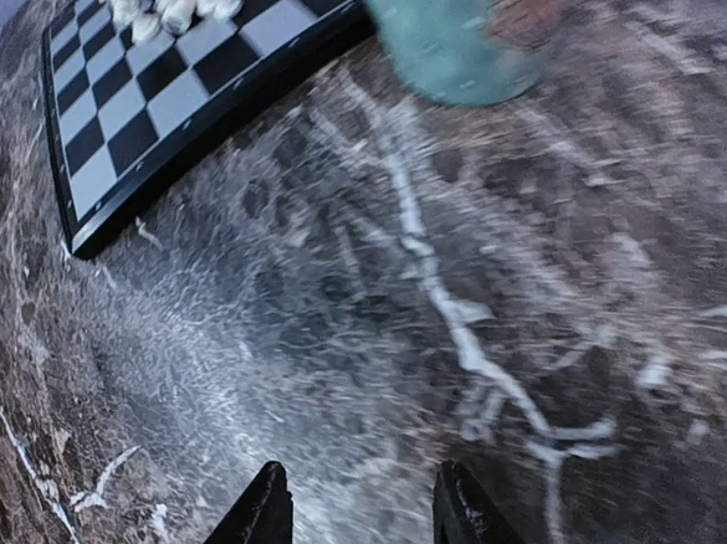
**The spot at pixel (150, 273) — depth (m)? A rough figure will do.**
0.19 m

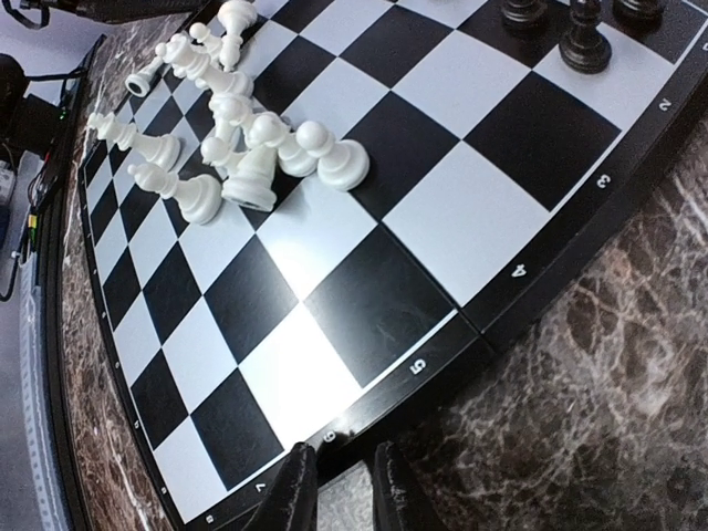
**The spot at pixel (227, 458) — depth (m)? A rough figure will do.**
0.11 m

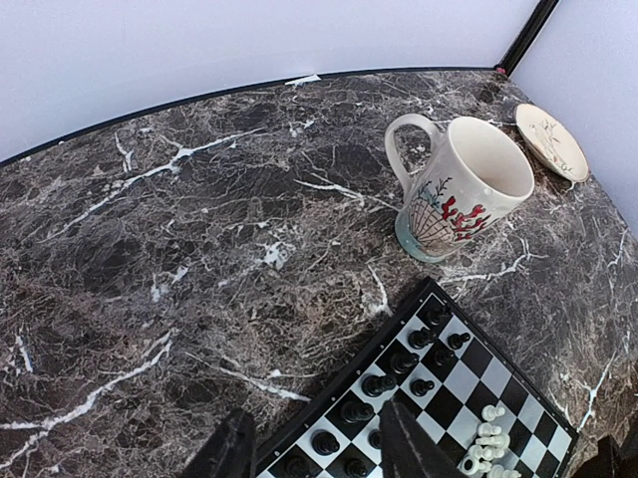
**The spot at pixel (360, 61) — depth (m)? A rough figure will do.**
0.52 m

